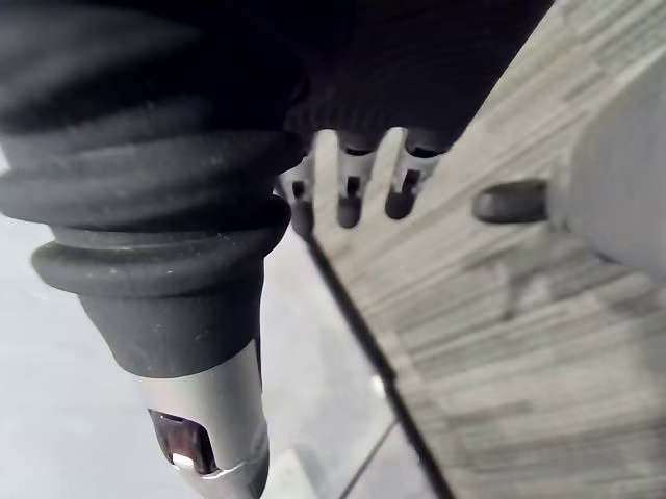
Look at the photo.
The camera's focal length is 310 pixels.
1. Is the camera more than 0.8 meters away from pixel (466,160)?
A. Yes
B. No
B
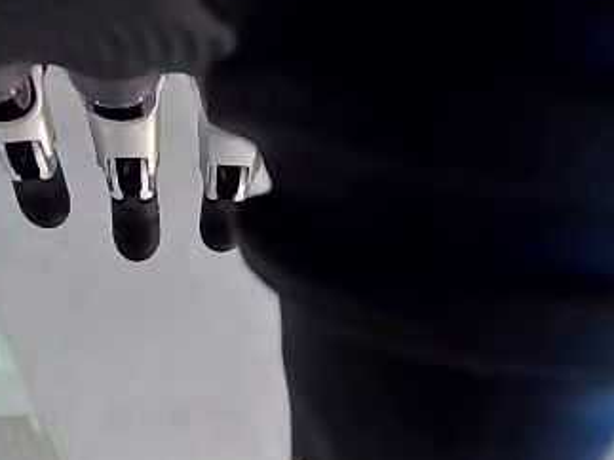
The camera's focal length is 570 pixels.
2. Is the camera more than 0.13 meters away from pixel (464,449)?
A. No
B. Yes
A
